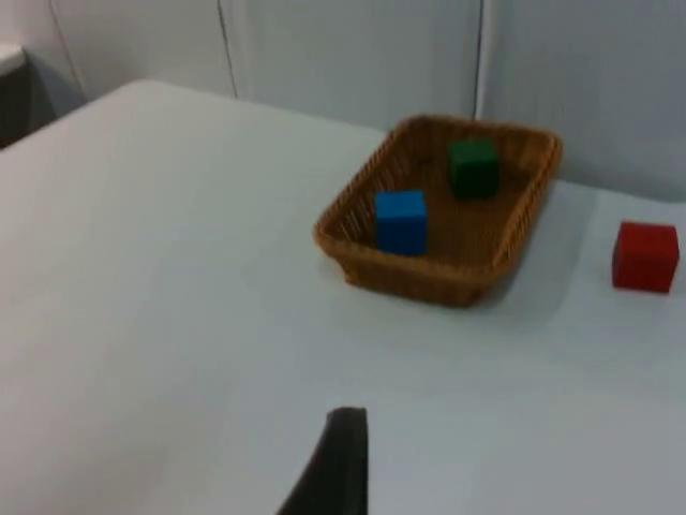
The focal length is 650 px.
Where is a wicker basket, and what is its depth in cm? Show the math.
Location: (477, 236)
Opposite edges: (348, 185), (531, 227)
Size in pixels = sqrt((531 - 348)^2 + (227 - 185)^2) = 188 px
True size: about 19.7 cm
Distance from the camera = focal length * true size / size in pixels = 650 * 19.7 / 188 = 68.1 cm
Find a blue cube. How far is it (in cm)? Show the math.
Location: (401, 209)
Opposite edges: (376, 222), (427, 222)
Size in pixels = 427 - 376 = 51 px
True size: about 5.1 cm
Distance from the camera = focal length * true size / size in pixels = 650 * 5.1 / 51 = 65.0 cm
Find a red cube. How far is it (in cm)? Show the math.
Location: (646, 249)
Opposite edges: (642, 289), (650, 224)
Size in pixels = sqrt((650 - 642)^2 + (289 - 224)^2) = 65 px
True size: about 6.3 cm
Distance from the camera = focal length * true size / size in pixels = 650 * 6.3 / 65 = 63.0 cm
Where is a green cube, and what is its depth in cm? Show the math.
Location: (475, 161)
Opposite edges: (474, 140), (474, 199)
Size in pixels = 199 - 140 = 59 px
True size: about 6.8 cm
Distance from the camera = focal length * true size / size in pixels = 650 * 6.8 / 59 = 74.9 cm
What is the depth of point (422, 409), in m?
0.545
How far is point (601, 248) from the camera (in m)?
0.691
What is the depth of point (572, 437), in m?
0.514
